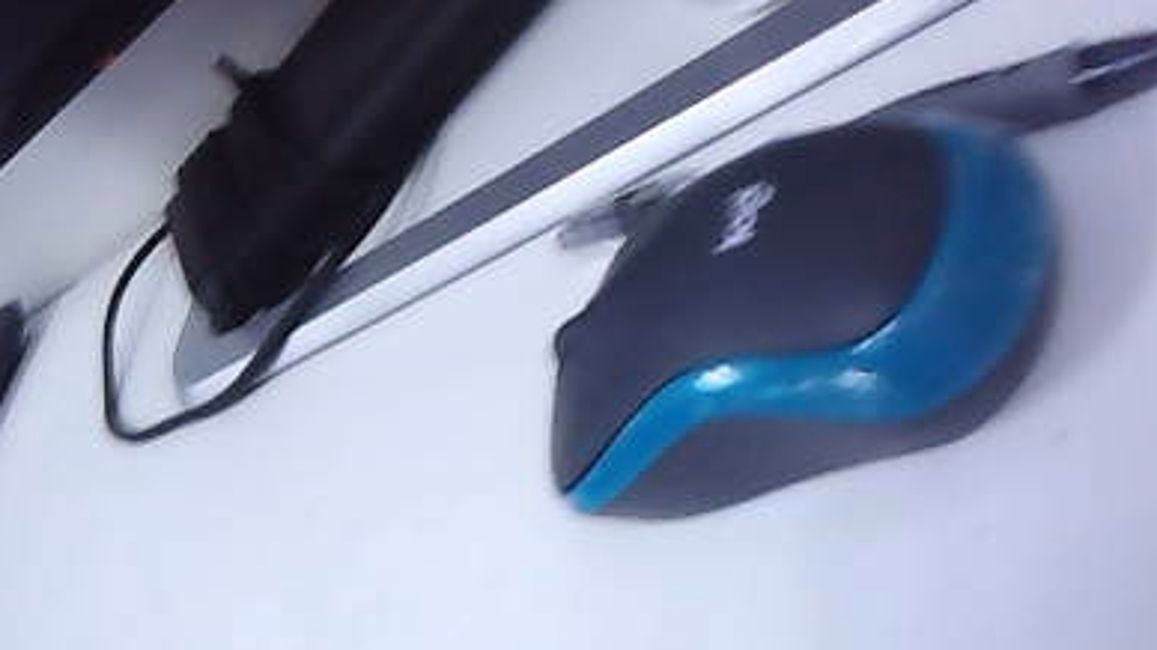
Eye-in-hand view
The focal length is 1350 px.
**Question:** left or right: which way should the blue-black mouse move to be centred horizontally in the shot?
**Answer:** left

**Question:** Is the blue-black mouse narrower than a width of 3.4 centimetres? Yes or no?
**Answer:** no

